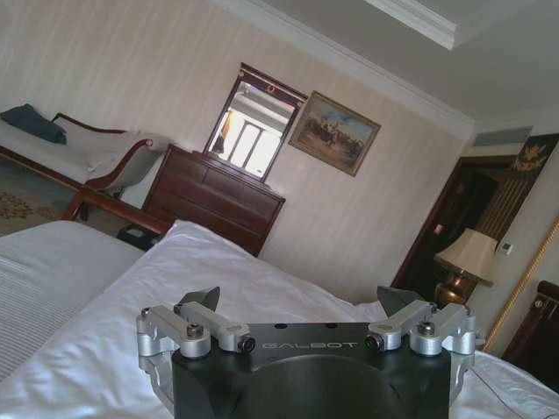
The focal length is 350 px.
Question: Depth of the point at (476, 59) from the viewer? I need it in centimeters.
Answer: Looks like 251.2 centimeters.

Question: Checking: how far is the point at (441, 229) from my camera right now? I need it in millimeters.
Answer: Roughly 3467 millimeters.

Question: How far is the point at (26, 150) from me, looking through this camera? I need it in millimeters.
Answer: The camera is 2659 millimeters from the point at (26, 150).

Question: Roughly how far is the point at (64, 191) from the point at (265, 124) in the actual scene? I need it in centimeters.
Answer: They're about 191.0 centimeters apart.

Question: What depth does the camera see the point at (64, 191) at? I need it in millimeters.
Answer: Roughly 3026 millimeters from the viewpoint.

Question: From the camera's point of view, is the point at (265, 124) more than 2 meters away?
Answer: yes

